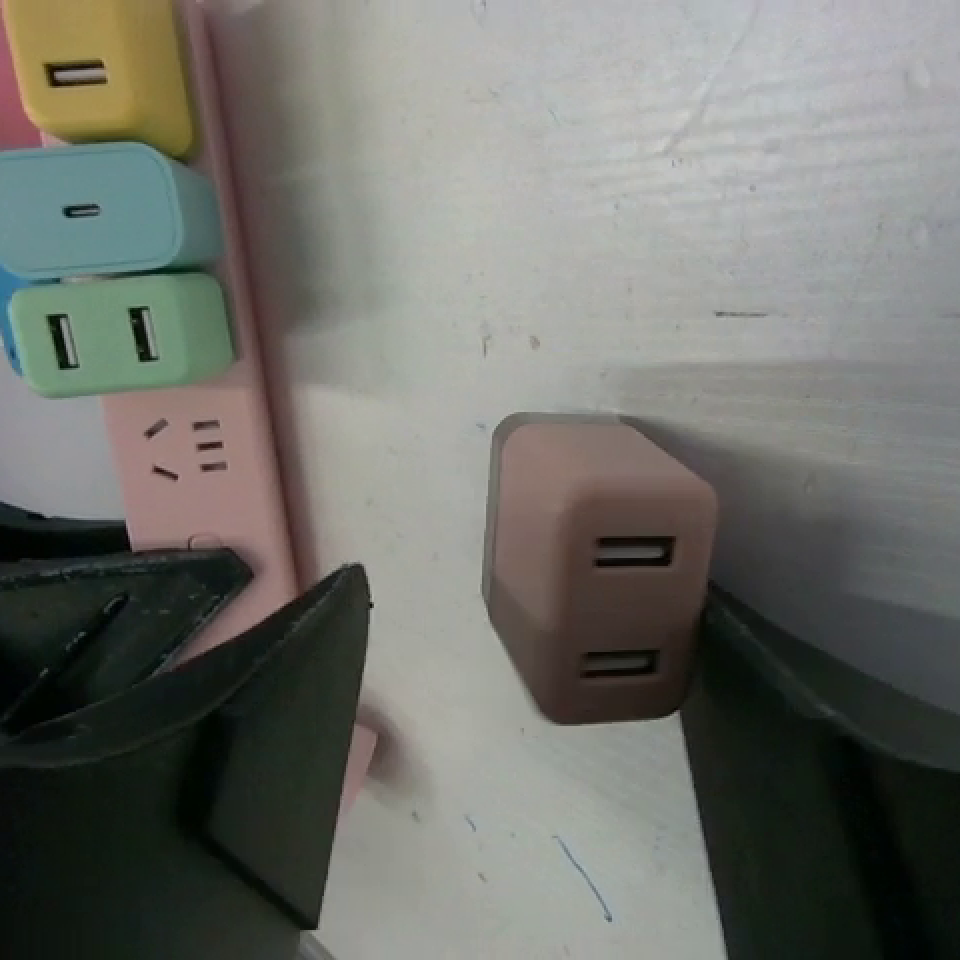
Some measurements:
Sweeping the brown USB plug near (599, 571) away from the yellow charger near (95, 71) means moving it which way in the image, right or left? Right
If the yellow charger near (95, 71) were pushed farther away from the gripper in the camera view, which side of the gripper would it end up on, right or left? Left
